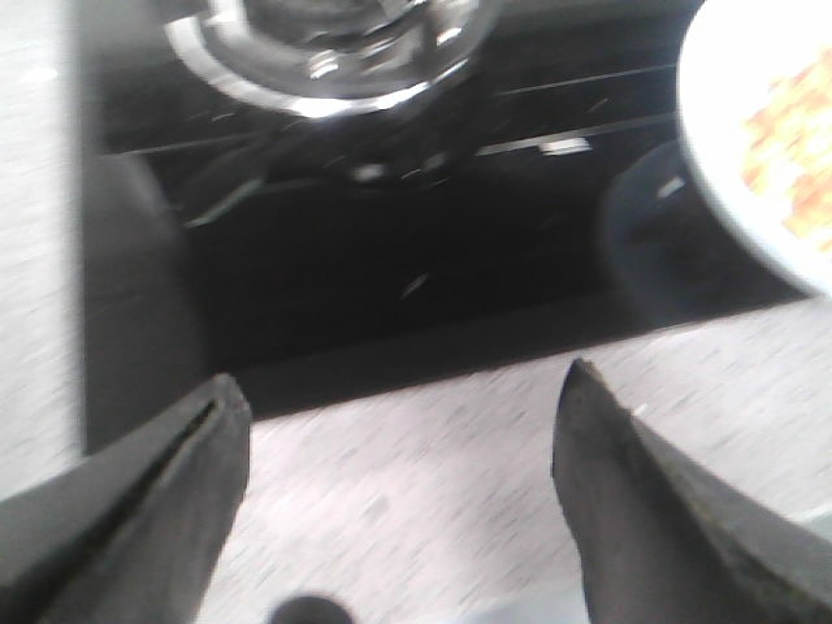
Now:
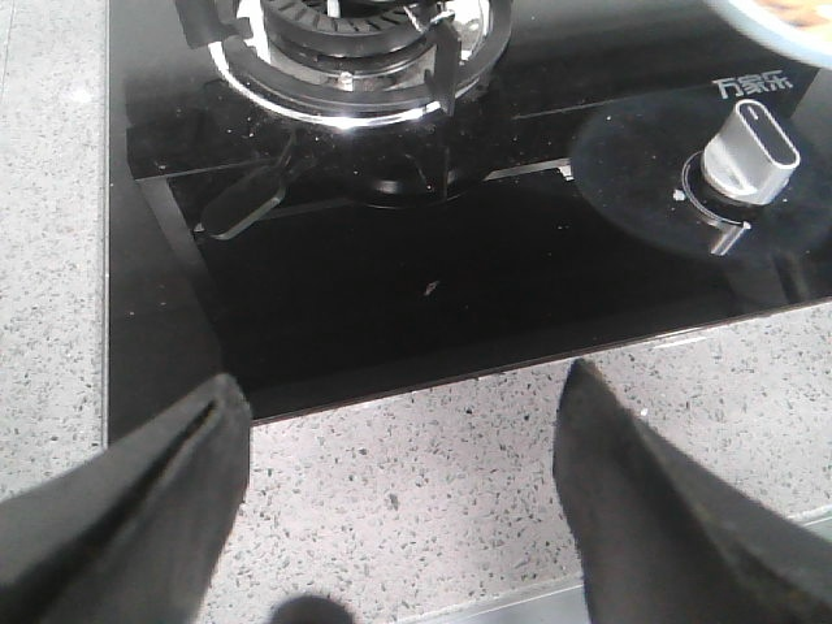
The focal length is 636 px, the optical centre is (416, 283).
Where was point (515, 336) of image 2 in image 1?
[507, 328]
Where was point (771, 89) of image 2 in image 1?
hidden
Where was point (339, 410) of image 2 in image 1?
[327, 408]
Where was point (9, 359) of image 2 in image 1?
out of view
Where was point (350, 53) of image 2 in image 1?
[329, 31]
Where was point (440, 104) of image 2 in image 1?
[427, 84]
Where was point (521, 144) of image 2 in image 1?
[512, 126]
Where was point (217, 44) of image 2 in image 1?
[186, 21]
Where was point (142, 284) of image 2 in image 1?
[114, 277]
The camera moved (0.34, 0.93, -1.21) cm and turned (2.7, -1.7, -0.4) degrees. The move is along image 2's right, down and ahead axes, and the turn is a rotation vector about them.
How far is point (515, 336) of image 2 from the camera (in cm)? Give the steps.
Match in image 1: (507, 328)
Lens distortion: small
With the camera's turn undone = (507, 328) rotated by (-2.7, 1.7, 0.4) degrees = (526, 359)
Disparity in y = 359 − 336 = 23 px
Pixels from centre = 359 − 283 = 76 px
Depth = (focal length × move down − pixels from centre × move ahead) ÷ disparity = (636 × 0.93 − 76 × (-1.21)) ÷ 23 = (591.48 − (-91.96)) ÷ 23 = 683.44 ÷ 23 = 29.7 cm
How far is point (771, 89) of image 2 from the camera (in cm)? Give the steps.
Match in image 1: hidden, so can't triangulate
Depth by eye ≈ 37.5 cm
